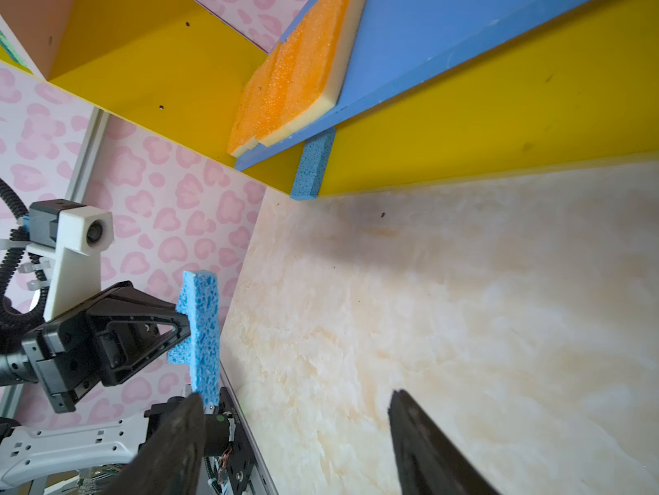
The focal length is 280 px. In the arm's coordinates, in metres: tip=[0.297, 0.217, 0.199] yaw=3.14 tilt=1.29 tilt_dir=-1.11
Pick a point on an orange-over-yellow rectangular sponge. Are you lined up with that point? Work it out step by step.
Orange-over-yellow rectangular sponge: pixel (304, 67)
Spot straight below the gripper: (534, 419)
Error right in the picture ≈ -0.011 m
Error up in the picture ≈ 0.255 m
Picture right, in the arm's axes = (cos(yaw), sin(yaw)) = (cos(3.14), sin(3.14)) = (-1.000, 0.002)
Picture up, in the arm's axes = (-sin(yaw), cos(yaw)) = (-0.002, -1.000)
Move = error right * picture right + error up * picture up = -0.011 * (-1.000, 0.002) + 0.255 * (-0.002, -1.000) = (0.010, -0.255) m
Goal = tip + move = (0.297, 0.217) + (0.010, -0.255) = (0.307, -0.038) m
Length of the move = sqrt(0.010^2 + (-0.255)^2) = 0.255 m
Lined up (within 0.02 m)? 0.255 >= 0.02, so no
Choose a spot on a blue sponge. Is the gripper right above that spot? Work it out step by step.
Blue sponge: pixel (197, 353)
Spot straight below the gripper: (534, 419)
Error right in the picture ≈ -0.140 m
Error up in the picture ≈ 0.045 m
Picture right, in the arm's axes = (cos(yaw), sin(yaw)) = (cos(3.14), sin(3.14)) = (-1.000, 0.002)
Picture up, in the arm's axes = (-sin(yaw), cos(yaw)) = (-0.002, -1.000)
Move = error right * picture right + error up * picture up = -0.140 * (-1.000, 0.002) + 0.045 * (-0.002, -1.000) = (0.140, -0.045) m
Goal = tip + move = (0.297, 0.217) + (0.140, -0.045) = (0.437, 0.172) m
Length of the move = sqrt(0.140^2 + (-0.045)^2) = 0.147 m
Lined up (within 0.02 m)? 0.147 >= 0.02, so no
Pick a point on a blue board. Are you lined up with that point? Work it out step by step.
Blue board: pixel (417, 38)
Spot straight below the gripper: (534, 419)
Error right in the picture ≈ 0.068 m, after correcting for the viewing angle (in raw pixels, the point is left of the landing spot)
Error up in the picture ≈ 0.173 m
Picture right, in the arm's axes = (cos(yaw), sin(yaw)) = (cos(3.14), sin(3.14)) = (-1.000, 0.002)
Picture up, in the arm's axes = (-sin(yaw), cos(yaw)) = (-0.002, -1.000)
Move = error right * picture right + error up * picture up = 0.068 * (-1.000, 0.002) + 0.173 * (-0.002, -1.000) = (-0.068, -0.173) m
Goal = tip + move = (0.297, 0.217) + (-0.068, -0.173) = (0.229, 0.044) m
Length of the move = sqrt((-0.068)^2 + (-0.173)^2) = 0.186 m
Lined up (within 0.02 m)? 0.186 >= 0.02, so no
